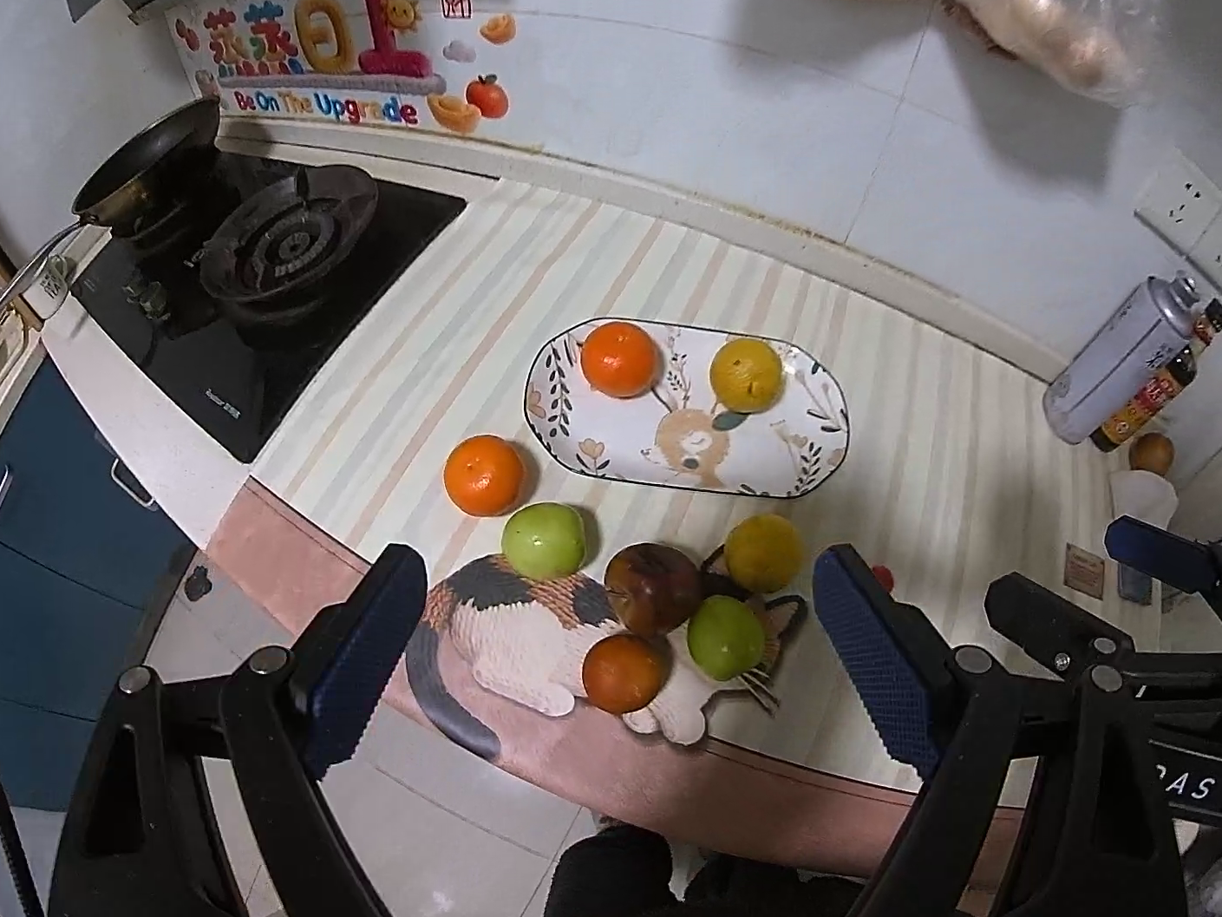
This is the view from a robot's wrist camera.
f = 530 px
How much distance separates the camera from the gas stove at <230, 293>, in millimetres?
483 mm.

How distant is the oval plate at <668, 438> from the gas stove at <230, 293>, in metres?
0.509 m.

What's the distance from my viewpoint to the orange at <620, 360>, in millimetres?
433 mm.

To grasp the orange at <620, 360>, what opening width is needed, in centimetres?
6.5 cm.

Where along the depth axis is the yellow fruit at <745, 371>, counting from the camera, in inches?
16.5 in.

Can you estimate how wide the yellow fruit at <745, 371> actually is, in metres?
0.061 m.

